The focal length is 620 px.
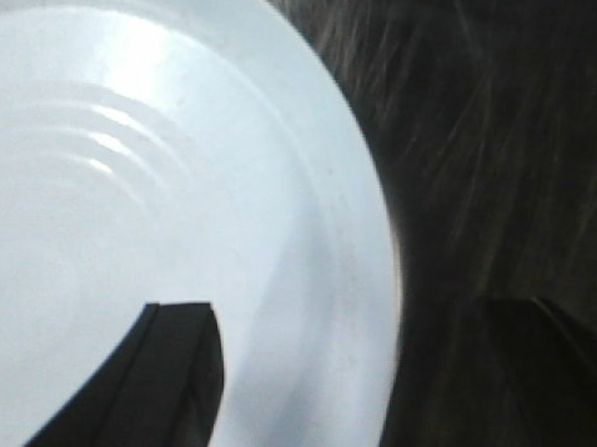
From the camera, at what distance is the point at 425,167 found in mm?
153

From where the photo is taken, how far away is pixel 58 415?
0.084 m

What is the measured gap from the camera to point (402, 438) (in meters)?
0.146

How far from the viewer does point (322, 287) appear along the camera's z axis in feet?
0.499

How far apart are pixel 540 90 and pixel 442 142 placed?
1.07 inches

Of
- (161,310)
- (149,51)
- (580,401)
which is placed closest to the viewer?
(580,401)

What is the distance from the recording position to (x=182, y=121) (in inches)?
6.49

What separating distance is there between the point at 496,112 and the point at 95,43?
0.360 ft

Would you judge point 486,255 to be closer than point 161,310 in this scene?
No

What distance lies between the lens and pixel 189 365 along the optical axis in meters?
0.091

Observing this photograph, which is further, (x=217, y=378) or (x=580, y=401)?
(x=217, y=378)

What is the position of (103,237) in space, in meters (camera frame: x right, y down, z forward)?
(-0.050, 0.003, 0.165)

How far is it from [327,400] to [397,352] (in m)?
0.020

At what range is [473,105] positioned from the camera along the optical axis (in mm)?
154

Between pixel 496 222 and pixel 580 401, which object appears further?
pixel 496 222

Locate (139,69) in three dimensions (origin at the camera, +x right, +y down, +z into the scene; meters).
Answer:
(-0.043, -0.042, 0.170)

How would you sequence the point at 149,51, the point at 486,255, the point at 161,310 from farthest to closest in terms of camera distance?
the point at 149,51, the point at 486,255, the point at 161,310

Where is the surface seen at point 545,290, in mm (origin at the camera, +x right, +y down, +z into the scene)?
(57, 15, 143)

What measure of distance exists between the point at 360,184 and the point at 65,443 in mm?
94

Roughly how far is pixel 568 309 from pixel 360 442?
0.184 feet

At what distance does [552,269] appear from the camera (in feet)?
0.470

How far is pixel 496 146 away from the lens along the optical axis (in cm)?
15.1

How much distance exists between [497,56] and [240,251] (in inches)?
3.22
